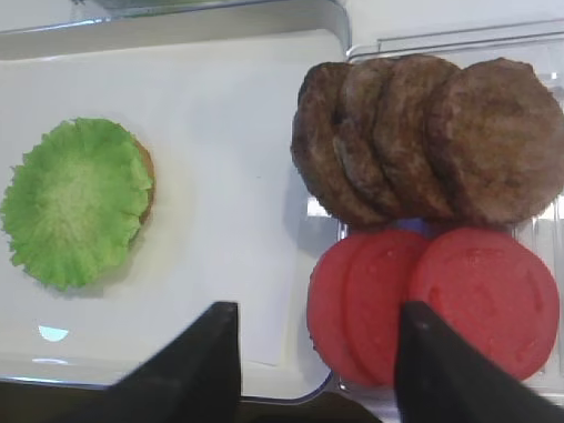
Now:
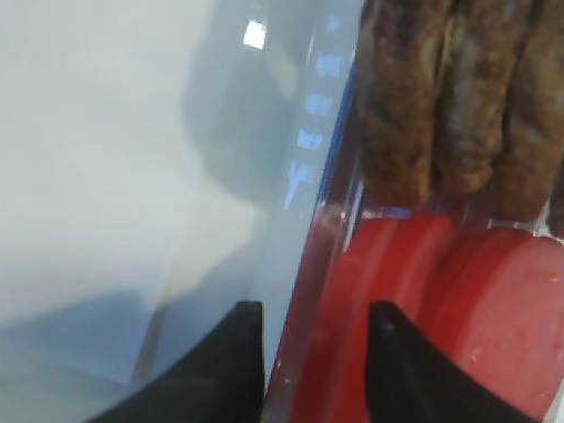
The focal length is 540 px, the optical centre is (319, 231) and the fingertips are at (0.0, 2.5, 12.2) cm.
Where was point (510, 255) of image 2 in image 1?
[439, 240]
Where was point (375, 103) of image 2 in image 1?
[305, 177]
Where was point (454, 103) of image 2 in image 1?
[345, 167]
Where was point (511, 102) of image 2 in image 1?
[379, 159]
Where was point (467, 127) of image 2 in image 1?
[355, 175]
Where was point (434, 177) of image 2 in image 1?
[368, 205]
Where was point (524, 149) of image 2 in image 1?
[394, 177]
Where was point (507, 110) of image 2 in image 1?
[380, 163]
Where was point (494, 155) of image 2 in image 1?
[380, 184]
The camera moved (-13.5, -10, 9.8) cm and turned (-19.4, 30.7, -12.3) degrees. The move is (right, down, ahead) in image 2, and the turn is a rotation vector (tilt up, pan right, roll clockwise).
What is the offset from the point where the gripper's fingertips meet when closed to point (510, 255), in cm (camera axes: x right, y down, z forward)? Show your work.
Same point in image 1: (439, 240)
Lens distortion: small
With the camera's turn undone = (439, 240) rotated by (19.4, -30.7, 12.3) degrees = (156, 40)
Disparity in x = 156 - 510 = -354 px
Pixels from centre = 156 - 319 = -163 px
Depth = (focal length * move right - pixels from centre * move ahead) / disparity = (540 * (-13.5) - (-163) * 9.8) / (-354) = (-7290 - (-1597.4)) / (-354) = -5692.6 / (-354) = 16.1 cm
Right of the camera = (x - centre x) * depth / focal length = (510 - 319) * 16.1 / 540 = 5.7 cm
Down from the camera = (y - centre y) * depth / focal length = (255 - 231) * 16.1 / 540 = 0.7 cm
Offset = (right, down, depth) - fingertips = (5.7, 0.7, 16.1) - (0.0, 2.5, 12.2) = (5.7, -1.8, 3.9) cm
If I closed now, would that point be between the fingertips? no
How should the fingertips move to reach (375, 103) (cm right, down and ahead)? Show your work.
Same point in image 1: (305, 177)
Lens distortion: small
With the camera's turn undone = (305, 177) rotated by (19.4, -30.7, 12.3) degrees = (-1, -96)
Disparity in x = -1 - 375 = -376 px
Pixels from centre = -1 - 319 = -320 px
Depth = (focal length * move right - pixels from centre * move ahead) / disparity = (540 * (-13.5) - (-320) * 9.8) / (-376) = (-7290 - (-3136)) / (-376) = -4154 / (-376) = 11.0 cm
Right of the camera = (x - centre x) * depth / focal length = (375 - 319) * 11.0 / 540 = 1.1 cm
Down from the camera = (y - centre y) * depth / focal length = (103 - 231) * 11.0 / 540 = -2.6 cm
Offset = (right, down, depth) - fingertips = (1.1, -2.6, 11.0) - (0.0, 2.5, 12.2) = (1.1, -5.1, -1.2) cm
If I closed now, would that point be between the fingertips? no
